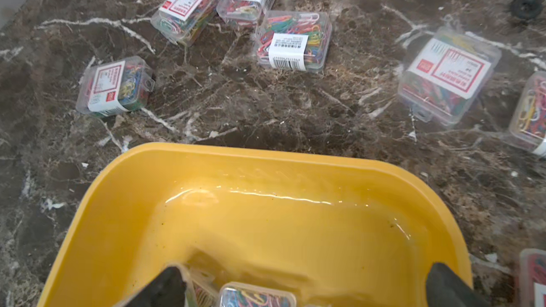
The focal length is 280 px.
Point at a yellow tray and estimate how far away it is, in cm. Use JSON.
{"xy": [333, 229], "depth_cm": 21.4}
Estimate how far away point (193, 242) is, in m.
0.232
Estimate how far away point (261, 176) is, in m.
0.213
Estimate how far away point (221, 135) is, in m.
0.272
